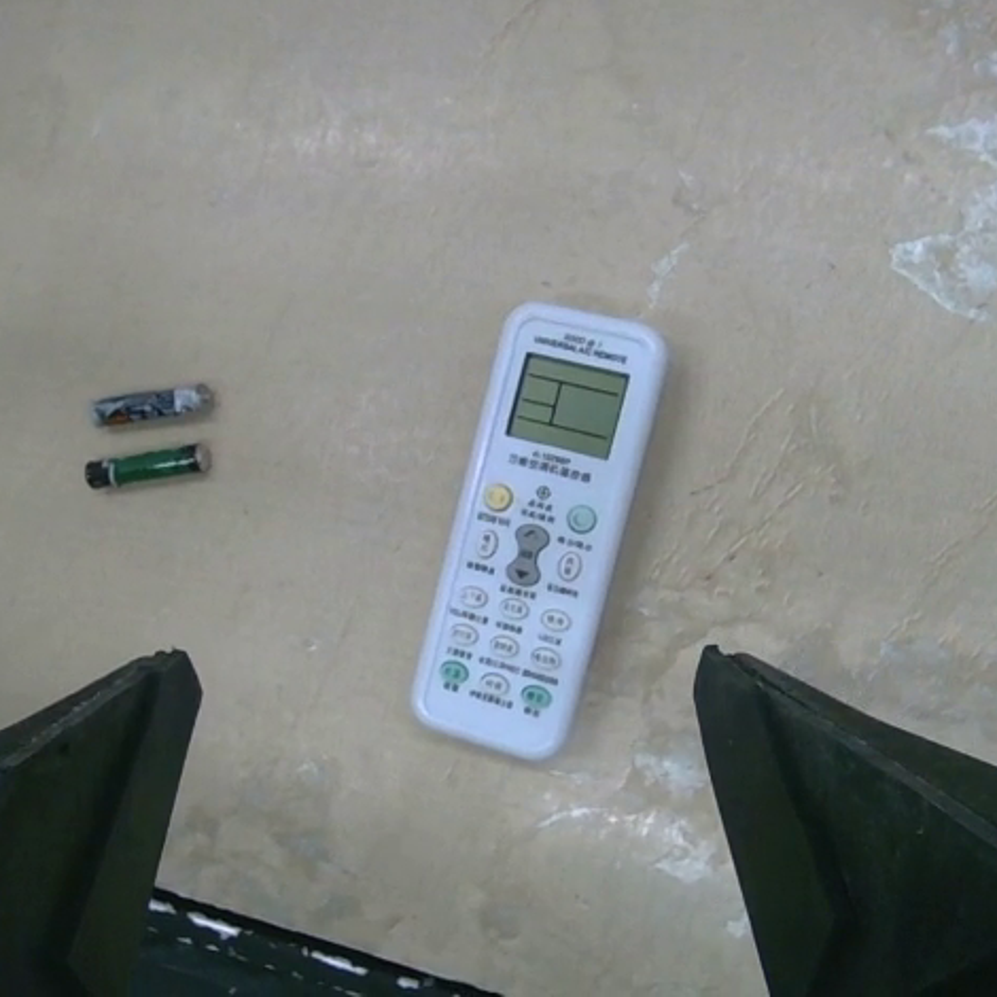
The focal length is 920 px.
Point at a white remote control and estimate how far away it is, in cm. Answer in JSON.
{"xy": [580, 361], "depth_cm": 26.7}
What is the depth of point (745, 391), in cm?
27.8
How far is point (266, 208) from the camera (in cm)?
31.1
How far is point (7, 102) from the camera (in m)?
0.333
